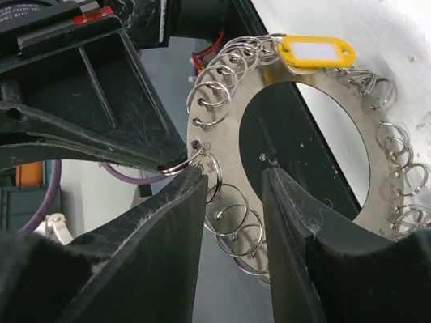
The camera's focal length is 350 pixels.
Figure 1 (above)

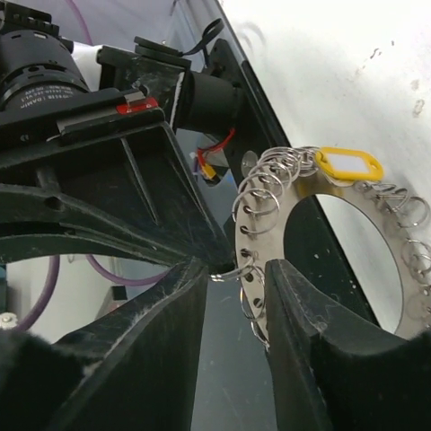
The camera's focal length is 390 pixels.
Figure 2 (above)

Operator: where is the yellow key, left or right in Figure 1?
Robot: right
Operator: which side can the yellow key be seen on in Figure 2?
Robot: right
